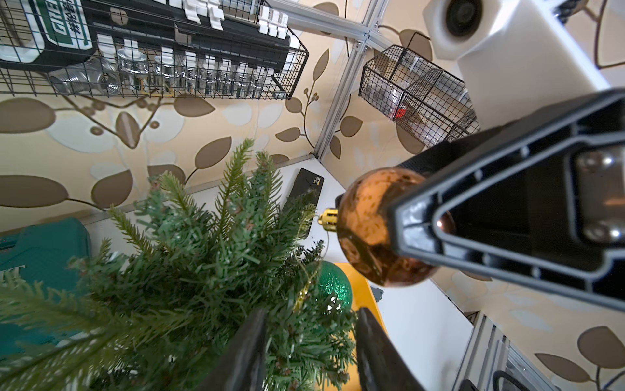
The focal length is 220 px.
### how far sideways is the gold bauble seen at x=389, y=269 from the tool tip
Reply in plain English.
Around 3.1 cm to the right.

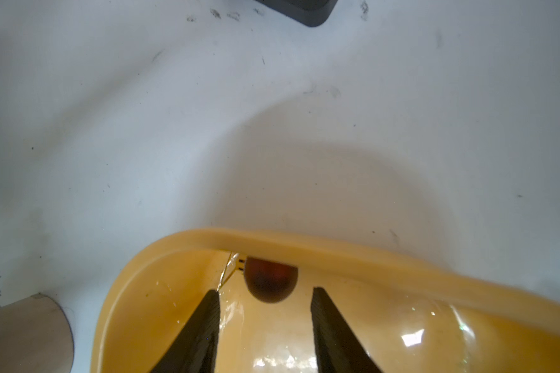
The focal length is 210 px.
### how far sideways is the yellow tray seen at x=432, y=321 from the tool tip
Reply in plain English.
Around 8.1 cm to the right.

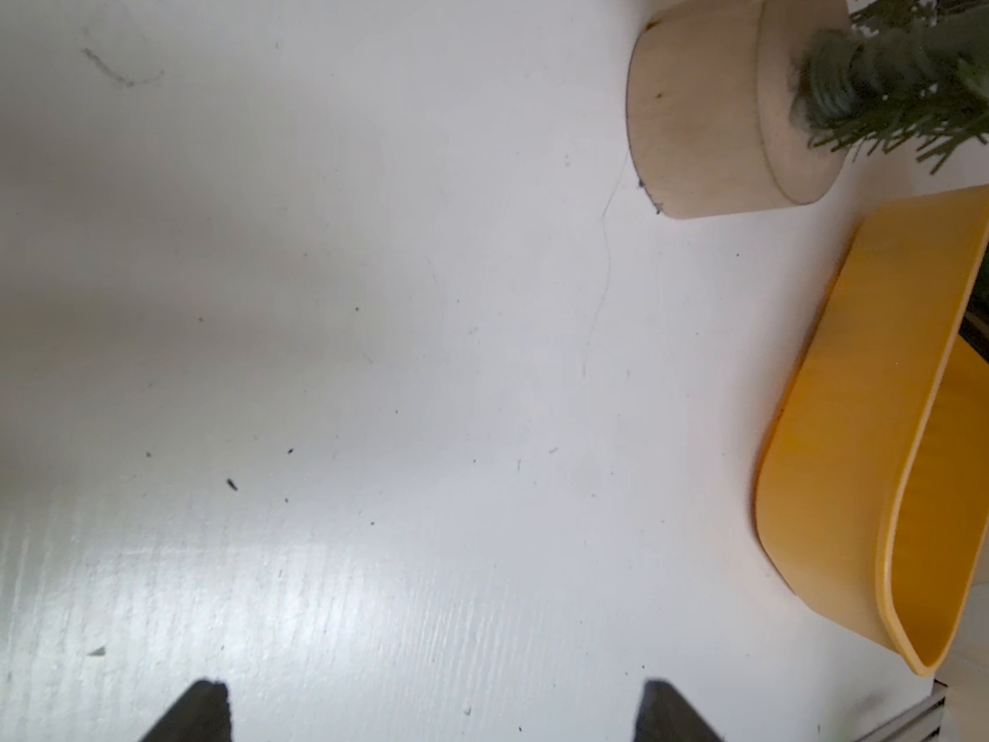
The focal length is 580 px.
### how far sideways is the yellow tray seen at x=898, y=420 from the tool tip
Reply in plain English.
Around 20.7 cm to the right.

